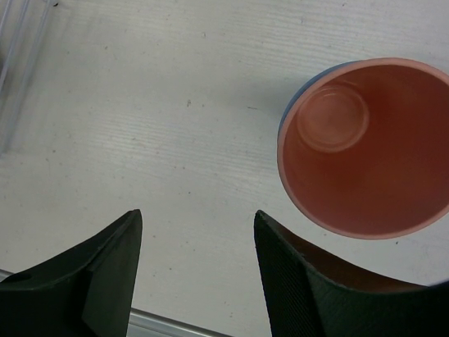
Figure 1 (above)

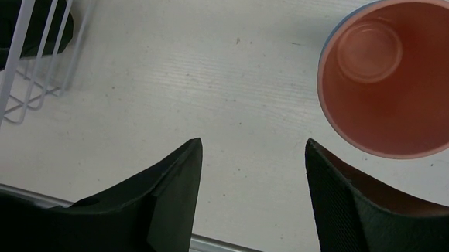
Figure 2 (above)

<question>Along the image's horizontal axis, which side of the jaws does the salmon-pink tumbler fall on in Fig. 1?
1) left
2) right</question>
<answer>2</answer>
